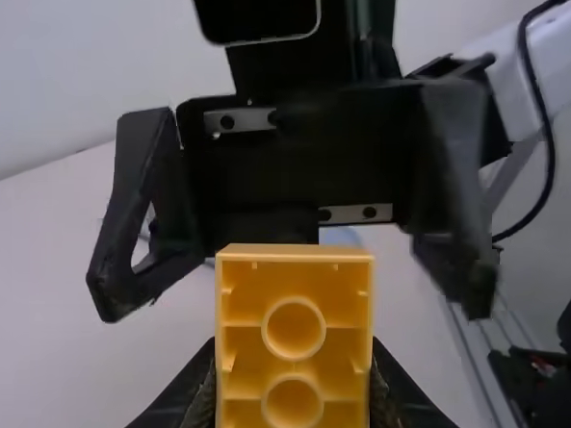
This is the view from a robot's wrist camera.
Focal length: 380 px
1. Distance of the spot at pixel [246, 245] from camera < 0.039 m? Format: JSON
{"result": false}
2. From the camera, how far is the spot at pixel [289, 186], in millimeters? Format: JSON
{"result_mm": 158}
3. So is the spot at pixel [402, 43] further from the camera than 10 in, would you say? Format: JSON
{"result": true}
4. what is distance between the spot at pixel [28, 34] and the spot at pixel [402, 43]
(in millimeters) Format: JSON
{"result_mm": 614}
